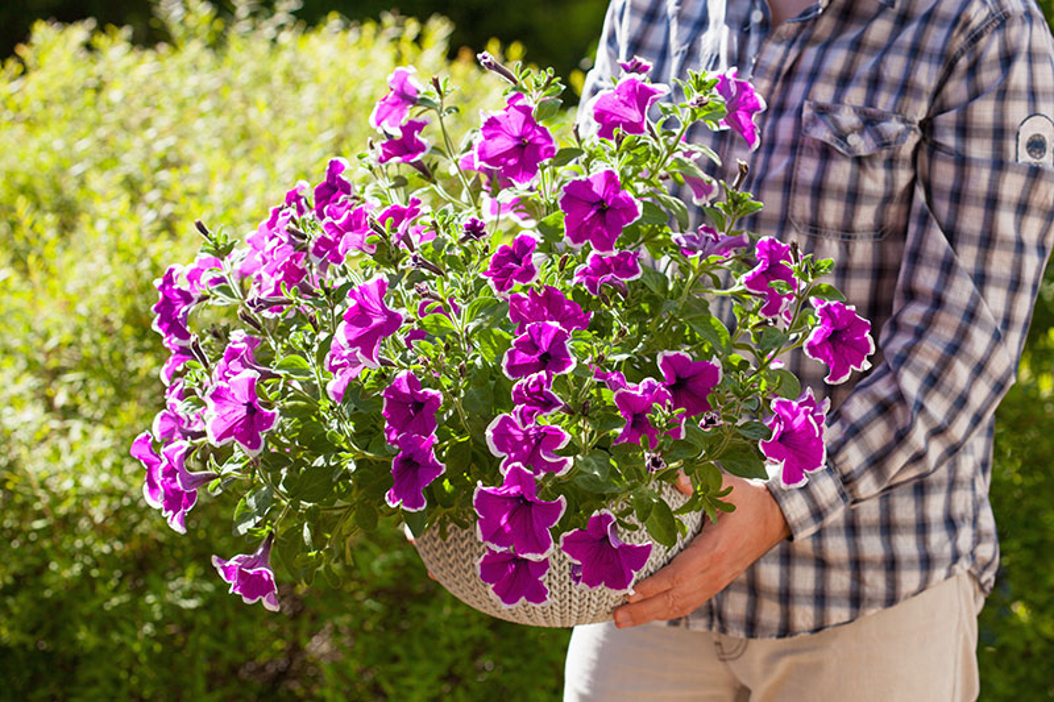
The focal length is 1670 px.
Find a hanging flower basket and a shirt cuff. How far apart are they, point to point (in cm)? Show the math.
Hanging flower basket: at (496, 351), depth ~ 125.7 cm
Shirt cuff: at (810, 501), depth ~ 145.4 cm
Offset across the image ~ 30.0 cm
Depth offset = 145.4 - 125.7 = 19.7 cm
Total distance = sqrt(offset across the image**2 + depth offset**2) = sqrt(30.0**2 + 19.7**2) = 35.9 cm
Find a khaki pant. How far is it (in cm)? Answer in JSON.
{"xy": [793, 665], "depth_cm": 156.0}
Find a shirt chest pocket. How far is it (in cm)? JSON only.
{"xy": [851, 171], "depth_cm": 151.6}
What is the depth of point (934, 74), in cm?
148.9
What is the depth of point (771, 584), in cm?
155.4
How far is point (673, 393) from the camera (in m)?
1.257
